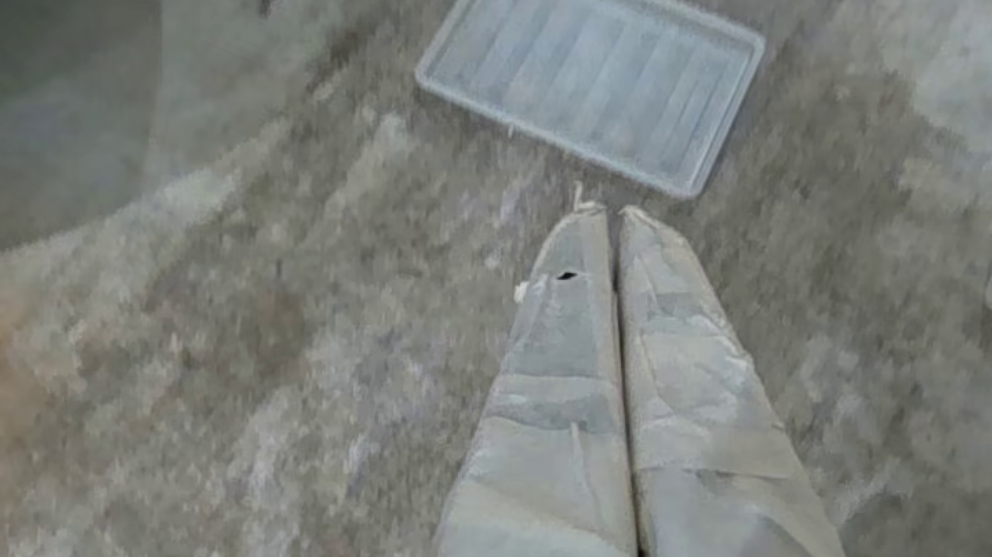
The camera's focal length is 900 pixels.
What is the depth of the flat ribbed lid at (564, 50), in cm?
81.4
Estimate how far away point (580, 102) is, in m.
0.787
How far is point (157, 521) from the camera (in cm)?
65.2
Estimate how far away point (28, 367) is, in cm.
69.0
